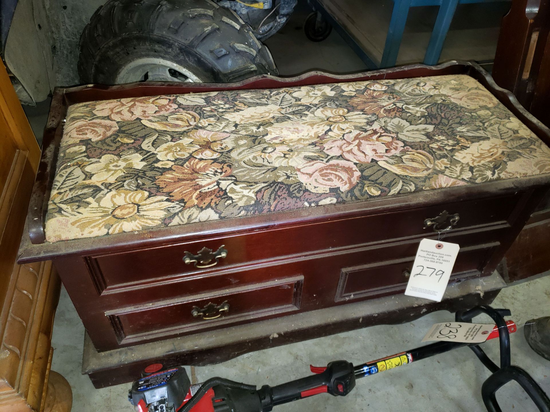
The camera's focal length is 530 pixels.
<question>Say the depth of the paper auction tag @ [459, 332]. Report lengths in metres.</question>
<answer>1.056 metres</answer>
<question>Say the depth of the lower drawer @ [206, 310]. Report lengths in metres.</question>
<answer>0.972 metres</answer>
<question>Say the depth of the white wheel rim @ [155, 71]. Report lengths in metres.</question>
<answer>1.382 metres</answer>
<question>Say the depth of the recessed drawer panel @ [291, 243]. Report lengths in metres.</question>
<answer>0.910 metres</answer>
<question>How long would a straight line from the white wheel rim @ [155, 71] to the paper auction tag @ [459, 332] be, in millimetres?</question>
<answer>969 millimetres</answer>
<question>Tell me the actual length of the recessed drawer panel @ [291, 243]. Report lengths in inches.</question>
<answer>28.8 inches</answer>
